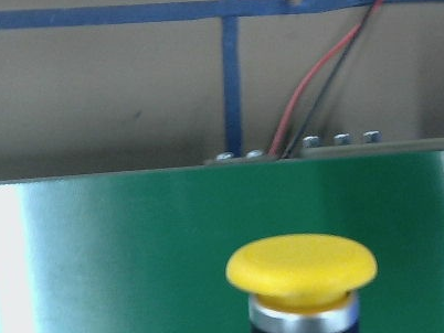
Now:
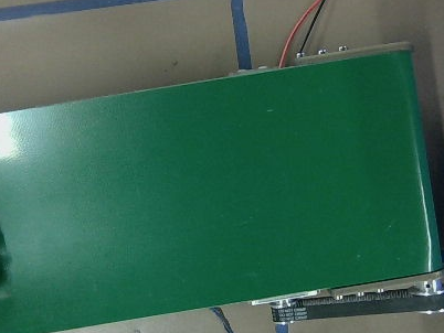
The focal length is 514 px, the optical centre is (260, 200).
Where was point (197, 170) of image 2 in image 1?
[150, 294]
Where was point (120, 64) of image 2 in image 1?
[64, 107]
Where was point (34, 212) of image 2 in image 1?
out of view
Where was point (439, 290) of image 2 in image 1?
out of view
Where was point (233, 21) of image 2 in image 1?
[222, 62]
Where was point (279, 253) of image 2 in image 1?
out of view
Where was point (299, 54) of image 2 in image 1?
[308, 118]
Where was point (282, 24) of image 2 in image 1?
[288, 73]
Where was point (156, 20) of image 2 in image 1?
[116, 51]
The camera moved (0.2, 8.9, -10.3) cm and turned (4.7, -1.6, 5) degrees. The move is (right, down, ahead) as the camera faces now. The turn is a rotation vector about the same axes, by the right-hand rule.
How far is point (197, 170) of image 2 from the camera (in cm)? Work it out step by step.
Match in image 1: (150, 294)
Lens distortion: small
Without the rotation = (150, 294) rotated by (-4.7, 1.6, -5) degrees = (174, 346)
Disparity in y = 346 − 170 = 176 px
Pixels from centre = 346 − 200 = 146 px
Depth = (focal length × move down − pixels from centre × move ahead) ÷ disparity = (514 × 8.9 − 146 × (-10.3)) ÷ 176 = (4574.6 − (-1503.8)) ÷ 176 = 6078.4 ÷ 176 = 34.5 cm
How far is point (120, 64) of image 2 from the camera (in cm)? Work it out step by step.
Match in image 1: (64, 107)
Lens distortion: small
Without the rotation = (64, 107) rotated by (-4.7, 1.6, -5) degrees = (77, 167)
Disparity in y = 167 − 64 = 103 px
Pixels from centre = 167 − 200 = -33 px
Depth = (focal length × move down − pixels from centre × move ahead) ÷ disparity = (514 × 8.9 − (-33) × (-10.3)) ÷ 103 = (4574.6 − 339.9) ÷ 103 = 4234.7 ÷ 103 = 41.1 cm
